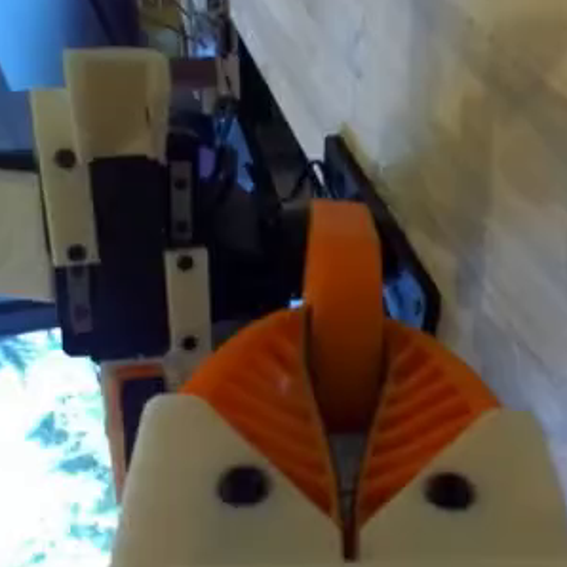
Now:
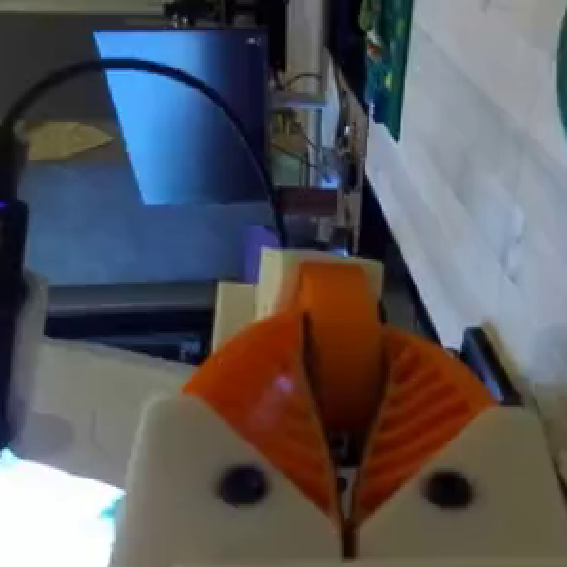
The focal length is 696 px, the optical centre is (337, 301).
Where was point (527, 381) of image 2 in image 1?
[377, 167]
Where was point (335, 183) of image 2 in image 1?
[212, 49]
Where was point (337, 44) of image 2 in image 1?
out of view
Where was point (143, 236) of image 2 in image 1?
[19, 131]
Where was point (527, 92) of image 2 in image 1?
out of view
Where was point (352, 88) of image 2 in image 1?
out of view
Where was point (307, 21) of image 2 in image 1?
out of view
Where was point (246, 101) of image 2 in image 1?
out of view
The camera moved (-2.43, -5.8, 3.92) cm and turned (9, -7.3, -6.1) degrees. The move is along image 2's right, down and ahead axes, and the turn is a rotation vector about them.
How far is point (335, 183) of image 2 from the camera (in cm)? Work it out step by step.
Match in image 1: (212, 49)
Lens distortion: small
With the camera's turn undone = (212, 49) rotated by (-9, 7.3, 6.1) degrees = (326, 163)
Shift in y = 163 - 183 = -20 px
Pixels from centre = 163 - 301 = -138 px
Depth = (focal length * move down - pixels from centre * move ahead) / shift = (696 * (-5.8) - (-138) * 3.92) / (-20) = (-4036.8 - (-540.96)) / (-20) = -3495.84 / (-20) = 174.8 cm
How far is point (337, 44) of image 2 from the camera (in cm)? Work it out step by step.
Match in image 1: out of view, so can't triangulate
Depth ≈ 187.8 cm
